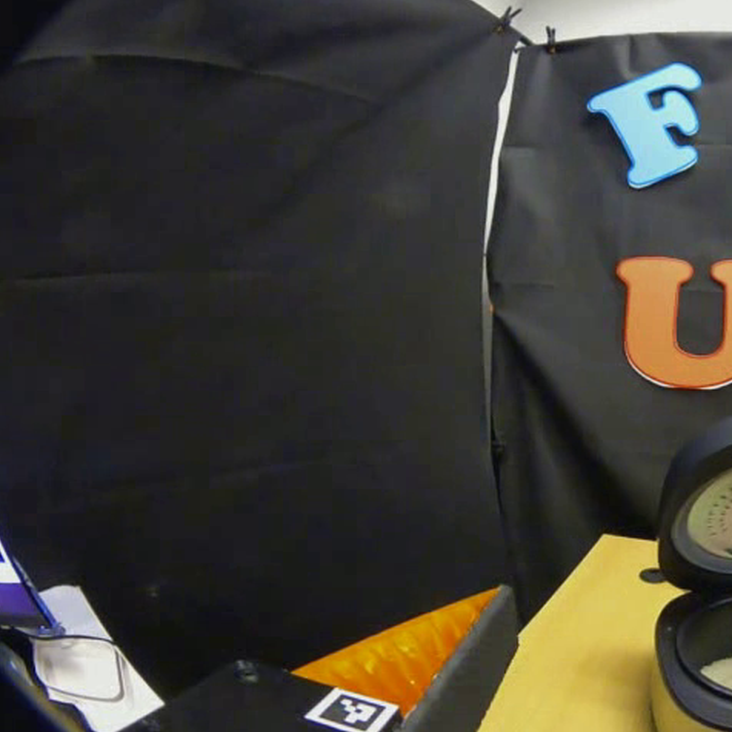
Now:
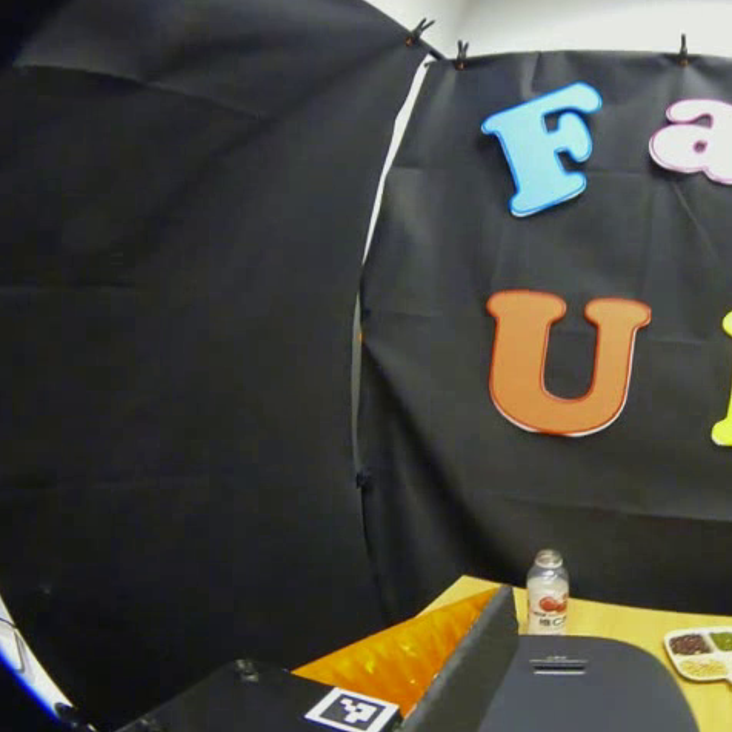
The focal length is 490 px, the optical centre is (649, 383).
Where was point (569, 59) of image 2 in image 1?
[662, 41]
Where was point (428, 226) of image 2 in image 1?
[547, 201]
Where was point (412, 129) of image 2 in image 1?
[517, 111]
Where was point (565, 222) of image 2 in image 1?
[680, 192]
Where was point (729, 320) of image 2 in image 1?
out of view
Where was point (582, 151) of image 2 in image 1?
[689, 126]
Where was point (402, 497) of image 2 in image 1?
[538, 460]
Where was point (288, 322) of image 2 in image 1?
[420, 295]
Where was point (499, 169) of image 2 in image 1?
[610, 145]
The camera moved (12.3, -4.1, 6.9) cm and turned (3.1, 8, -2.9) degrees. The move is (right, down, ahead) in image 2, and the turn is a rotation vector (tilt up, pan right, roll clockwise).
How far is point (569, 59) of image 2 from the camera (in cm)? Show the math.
In image 1: (662, 41)
Lens distortion: too large to triangulate
Depth ≈ 90.2 cm
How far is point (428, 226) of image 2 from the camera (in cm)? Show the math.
In image 1: (547, 201)
Lens distortion: too large to triangulate
Depth ≈ 90.6 cm
